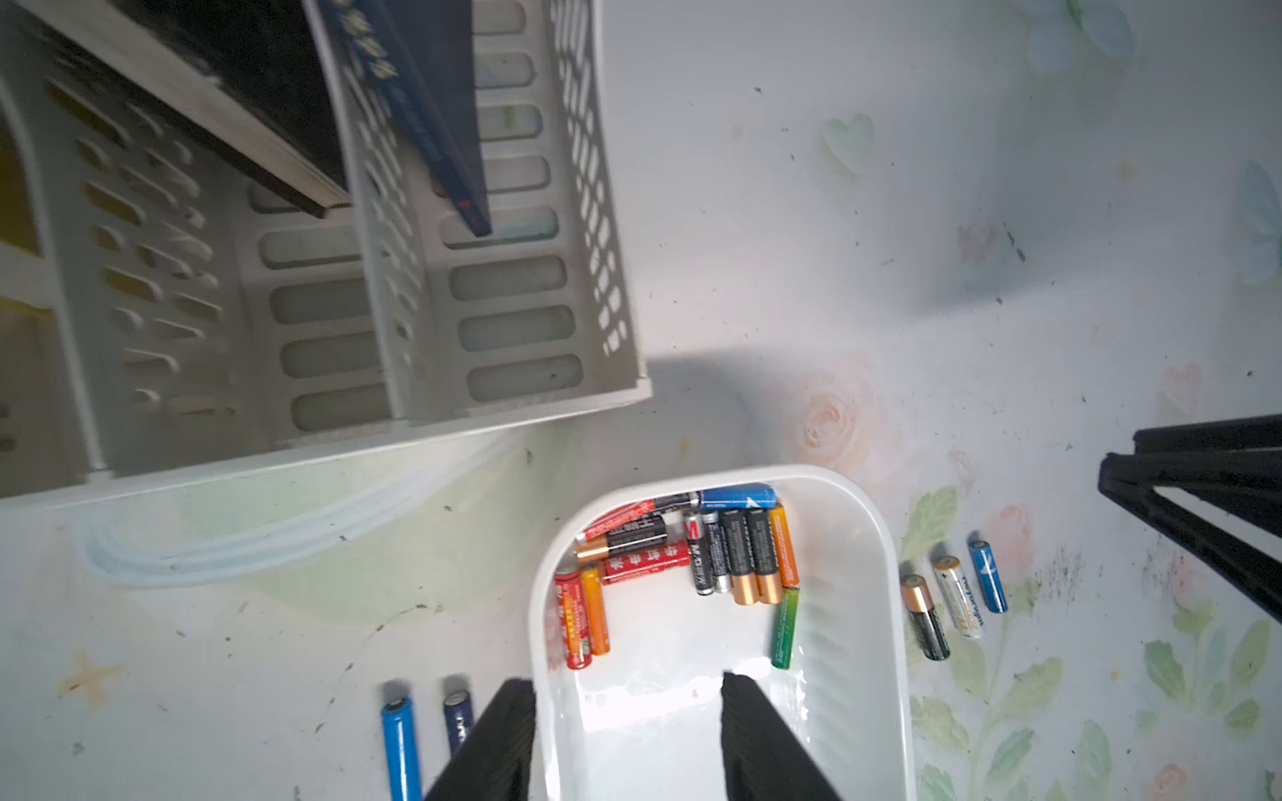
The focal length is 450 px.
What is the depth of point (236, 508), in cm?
21.1
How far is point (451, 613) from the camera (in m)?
0.230
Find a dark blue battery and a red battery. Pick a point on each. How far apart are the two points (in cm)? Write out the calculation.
Dark blue battery: at (461, 702), depth ≈ 22.2 cm
Red battery: at (652, 560), depth ≈ 23.4 cm
Gap in the image plane ≈ 11.3 cm
Depth gap = 23.4 − 22.2 = 1.2 cm
Straight-line distance = √(gap in the image plane² + depth gap²) = √(11.3² + 1.2²) = 11.4 cm
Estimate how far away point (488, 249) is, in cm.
22.3
